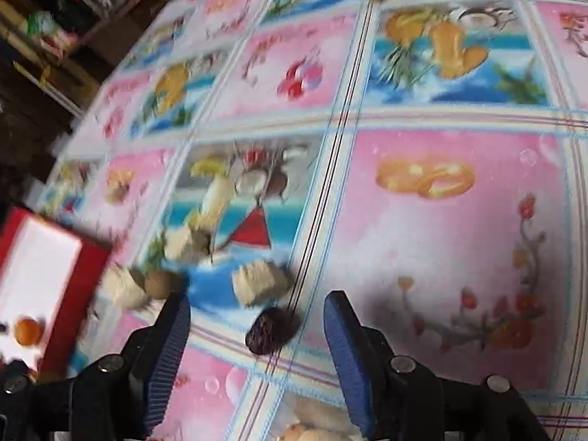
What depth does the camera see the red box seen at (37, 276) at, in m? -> 0.332 meters
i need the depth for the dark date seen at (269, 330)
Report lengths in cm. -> 15.1 centimeters
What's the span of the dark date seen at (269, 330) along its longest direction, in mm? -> 31 millimeters
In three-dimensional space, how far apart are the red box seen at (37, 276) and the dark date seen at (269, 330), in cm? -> 31.9 centimeters
